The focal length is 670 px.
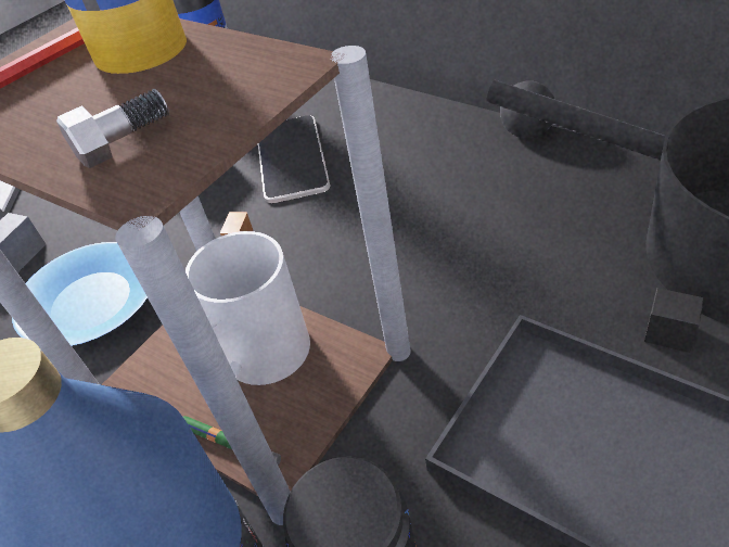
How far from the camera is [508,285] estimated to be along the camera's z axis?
2.134 feet

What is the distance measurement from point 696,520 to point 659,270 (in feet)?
0.787

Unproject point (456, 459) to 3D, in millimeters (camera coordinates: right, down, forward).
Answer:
(72, 147, 529)

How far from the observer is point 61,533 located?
0.861 feet

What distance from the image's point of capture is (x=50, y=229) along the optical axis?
0.813 metres

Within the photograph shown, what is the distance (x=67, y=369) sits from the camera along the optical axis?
57.9cm

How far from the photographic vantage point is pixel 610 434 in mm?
523

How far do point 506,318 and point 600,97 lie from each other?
0.420 metres

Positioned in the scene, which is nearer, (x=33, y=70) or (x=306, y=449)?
(x=33, y=70)

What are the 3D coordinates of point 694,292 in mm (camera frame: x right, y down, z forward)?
(294, 17, 586)

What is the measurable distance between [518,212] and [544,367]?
207 millimetres

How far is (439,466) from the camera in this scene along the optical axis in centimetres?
50.9

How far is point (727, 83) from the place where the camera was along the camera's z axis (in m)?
0.770

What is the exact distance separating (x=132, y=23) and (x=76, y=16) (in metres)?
0.034

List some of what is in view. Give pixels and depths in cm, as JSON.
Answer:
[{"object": "block", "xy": [16, 239], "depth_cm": 75.6}, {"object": "tray", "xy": [623, 450], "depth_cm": 51.2}, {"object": "phone", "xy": [293, 161], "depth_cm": 82.9}, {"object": "pencil", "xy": [3, 76], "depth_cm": 42.9}]

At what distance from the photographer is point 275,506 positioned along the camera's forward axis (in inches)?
19.43

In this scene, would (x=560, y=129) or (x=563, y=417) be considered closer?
(x=563, y=417)

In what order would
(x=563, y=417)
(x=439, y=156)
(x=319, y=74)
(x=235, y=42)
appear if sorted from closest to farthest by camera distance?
(x=319, y=74), (x=235, y=42), (x=563, y=417), (x=439, y=156)
